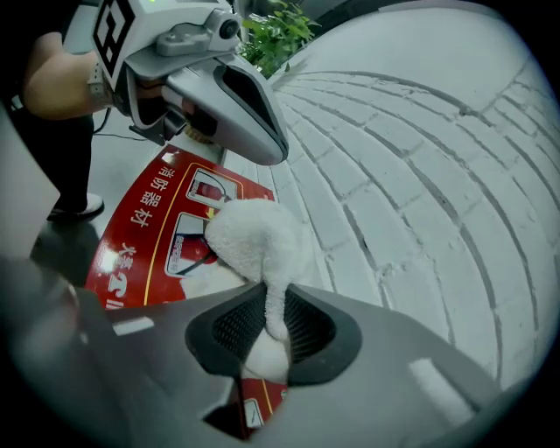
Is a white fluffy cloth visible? Yes
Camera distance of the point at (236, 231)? ~11.0 centimetres
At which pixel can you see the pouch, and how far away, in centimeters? Not visible
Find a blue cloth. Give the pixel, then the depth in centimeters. Not in frame
